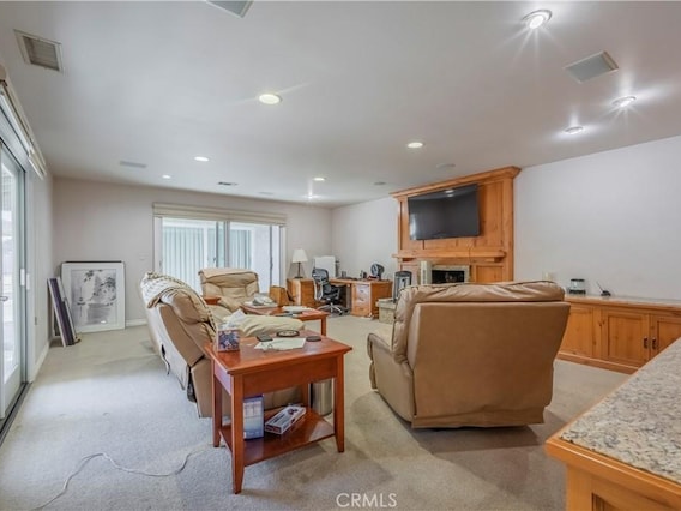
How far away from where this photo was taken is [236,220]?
6.87 meters

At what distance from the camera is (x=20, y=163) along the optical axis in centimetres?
314

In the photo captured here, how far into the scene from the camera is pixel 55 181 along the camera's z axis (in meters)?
5.29

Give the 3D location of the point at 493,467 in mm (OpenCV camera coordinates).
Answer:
(843, 1163, 1898)

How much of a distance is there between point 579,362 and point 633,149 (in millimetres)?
2353

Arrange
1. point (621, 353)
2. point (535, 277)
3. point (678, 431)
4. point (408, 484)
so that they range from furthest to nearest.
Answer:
point (535, 277) > point (621, 353) > point (408, 484) > point (678, 431)

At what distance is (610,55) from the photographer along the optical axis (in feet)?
6.62

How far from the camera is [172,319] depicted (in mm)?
2221

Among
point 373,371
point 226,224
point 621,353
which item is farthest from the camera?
point 226,224

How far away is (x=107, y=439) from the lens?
89.2 inches

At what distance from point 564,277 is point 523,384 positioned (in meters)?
2.64

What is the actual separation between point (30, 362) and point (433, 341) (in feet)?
12.0

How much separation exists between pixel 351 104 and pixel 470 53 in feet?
3.17

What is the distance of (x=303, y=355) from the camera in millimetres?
1878

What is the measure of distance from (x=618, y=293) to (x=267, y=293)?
5.51 m

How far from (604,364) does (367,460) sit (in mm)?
2965

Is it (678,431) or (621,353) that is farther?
(621,353)

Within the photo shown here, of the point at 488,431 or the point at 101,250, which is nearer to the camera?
the point at 488,431

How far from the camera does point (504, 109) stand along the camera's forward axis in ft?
9.12

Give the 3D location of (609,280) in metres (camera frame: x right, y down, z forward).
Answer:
(3.04, 0.28, 3.86)

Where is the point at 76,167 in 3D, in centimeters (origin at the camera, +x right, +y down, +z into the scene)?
(-345, -115, 467)

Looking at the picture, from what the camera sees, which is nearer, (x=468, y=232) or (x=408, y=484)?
(x=408, y=484)

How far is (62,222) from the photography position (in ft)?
17.6
